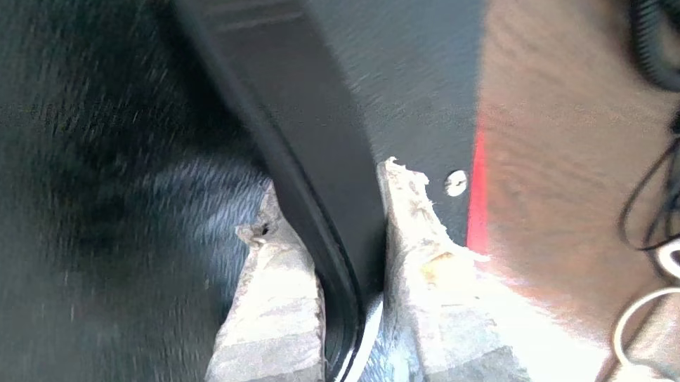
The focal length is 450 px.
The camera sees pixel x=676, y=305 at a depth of 64.2 cm.
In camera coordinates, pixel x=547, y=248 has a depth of 51.7 cm.
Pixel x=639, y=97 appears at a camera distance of 50.2 cm.
